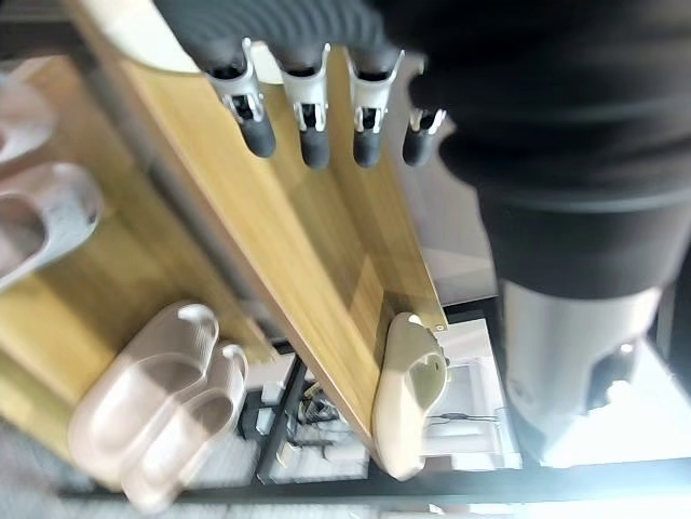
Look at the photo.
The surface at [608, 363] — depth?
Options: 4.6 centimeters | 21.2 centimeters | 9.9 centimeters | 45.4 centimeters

9.9 centimeters

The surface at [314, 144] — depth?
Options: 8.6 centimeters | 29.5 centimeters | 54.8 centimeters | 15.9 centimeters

15.9 centimeters

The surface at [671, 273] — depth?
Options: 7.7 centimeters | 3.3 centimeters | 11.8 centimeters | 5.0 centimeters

7.7 centimeters

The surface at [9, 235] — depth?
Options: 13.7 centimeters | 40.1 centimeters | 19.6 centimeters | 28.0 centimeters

40.1 centimeters

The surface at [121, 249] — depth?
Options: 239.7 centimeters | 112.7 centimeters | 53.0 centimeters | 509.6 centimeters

53.0 centimeters

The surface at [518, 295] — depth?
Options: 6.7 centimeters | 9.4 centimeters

9.4 centimeters

